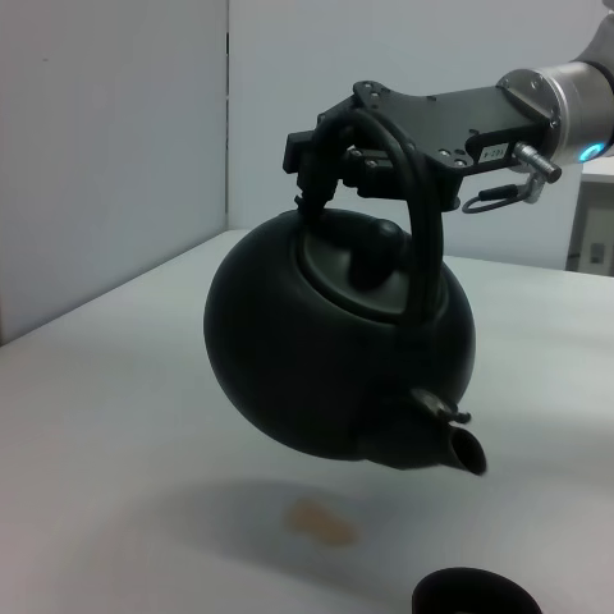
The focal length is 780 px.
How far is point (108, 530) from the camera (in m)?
0.402
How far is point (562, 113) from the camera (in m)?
0.378
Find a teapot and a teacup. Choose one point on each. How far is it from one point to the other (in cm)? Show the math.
Teapot: pixel (335, 360), depth ≈ 32.0 cm
Teacup: pixel (476, 595), depth ≈ 33.8 cm
Gap in the image plane ≈ 11.9 cm
Depth gap = 33.8 - 32.0 = 1.8 cm
Total distance = √(gap in the image plane² + depth gap²) = √(11.9² + 1.8²) = 12.0 cm
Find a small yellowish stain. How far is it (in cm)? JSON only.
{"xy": [316, 519], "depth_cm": 41.3}
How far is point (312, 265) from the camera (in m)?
0.336
